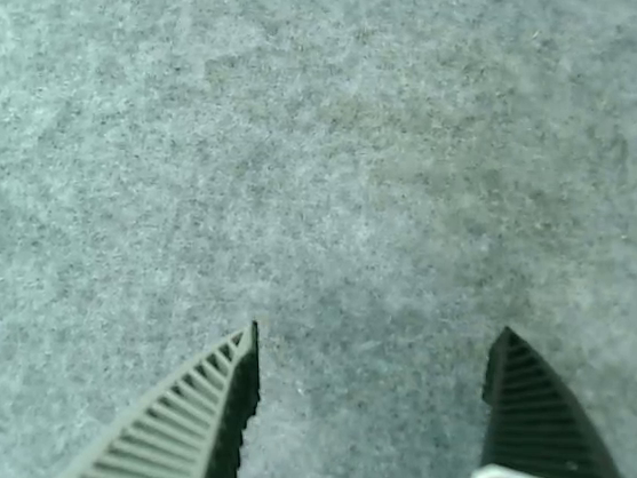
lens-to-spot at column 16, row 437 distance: 13.4 cm
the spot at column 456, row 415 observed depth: 13.6 cm
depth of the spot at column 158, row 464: 8.0 cm
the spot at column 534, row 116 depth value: 15.5 cm
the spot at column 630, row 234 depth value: 14.8 cm
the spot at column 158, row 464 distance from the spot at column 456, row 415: 8.3 cm
